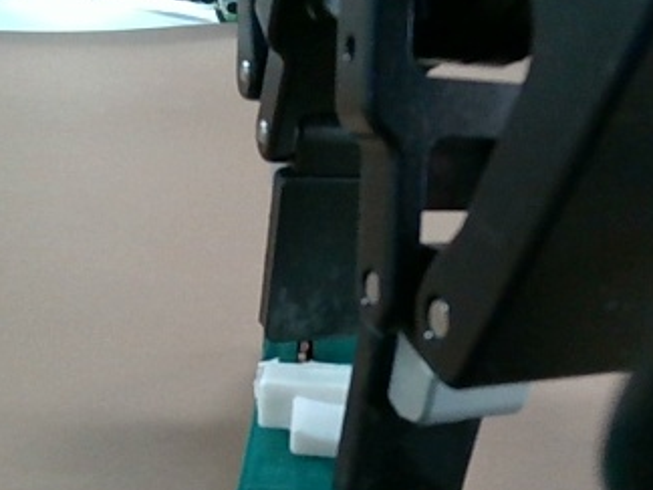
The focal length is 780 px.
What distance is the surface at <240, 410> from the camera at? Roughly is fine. About 21cm.
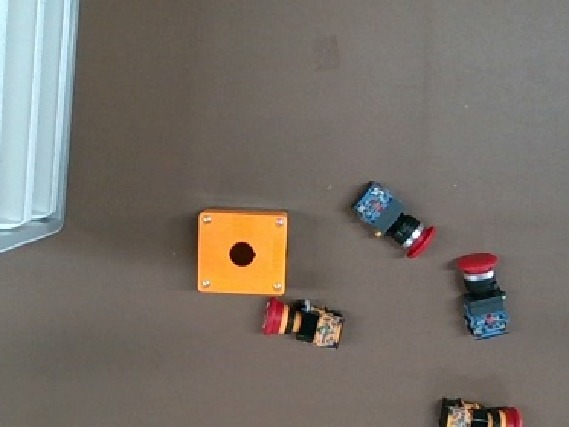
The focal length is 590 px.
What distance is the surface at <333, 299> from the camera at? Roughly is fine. About 59cm.
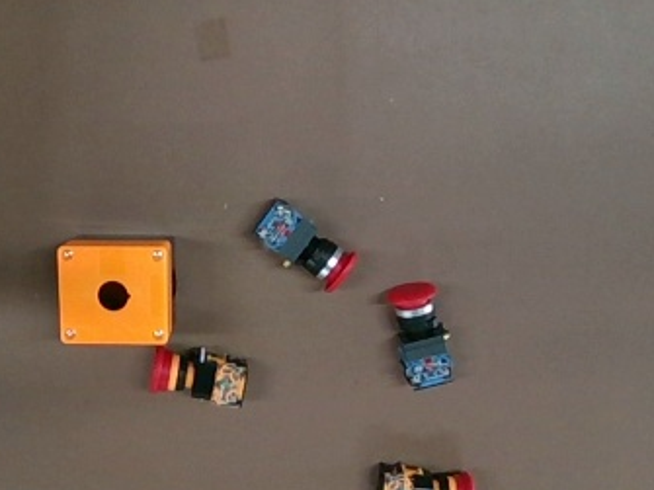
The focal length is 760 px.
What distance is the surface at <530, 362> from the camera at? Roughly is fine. About 63cm.
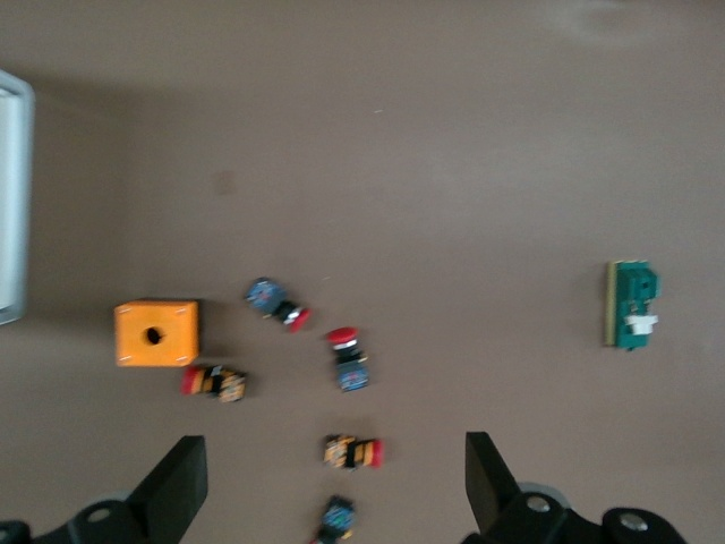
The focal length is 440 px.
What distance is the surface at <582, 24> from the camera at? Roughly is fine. About 57cm.
